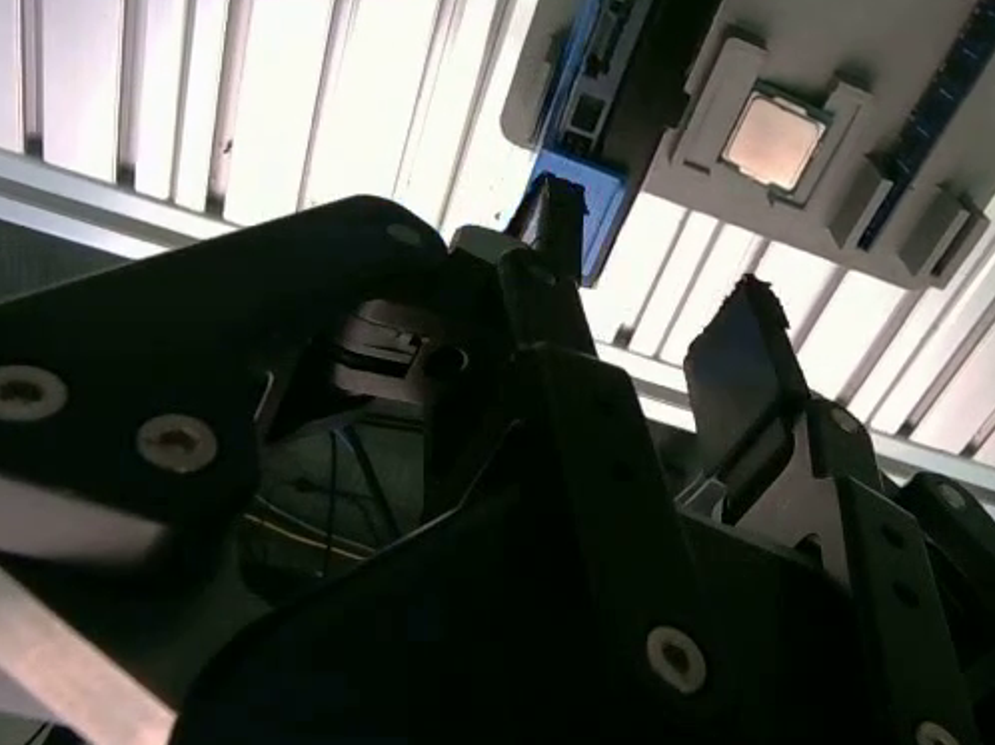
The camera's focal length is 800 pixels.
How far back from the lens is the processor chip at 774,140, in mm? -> Maybe 319 mm.
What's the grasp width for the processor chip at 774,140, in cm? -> It measures about 3.2 cm.
